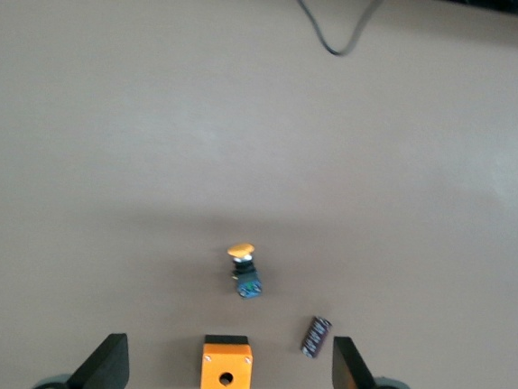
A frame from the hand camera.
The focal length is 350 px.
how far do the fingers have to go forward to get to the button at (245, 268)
I'd say 36.6 cm.
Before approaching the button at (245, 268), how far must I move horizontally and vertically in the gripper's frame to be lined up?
Shift 0.4 cm to the left and 6.0 cm down.
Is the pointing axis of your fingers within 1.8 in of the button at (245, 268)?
No
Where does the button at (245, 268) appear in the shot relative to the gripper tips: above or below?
The button at (245, 268) appears above the gripper tips in the shot.
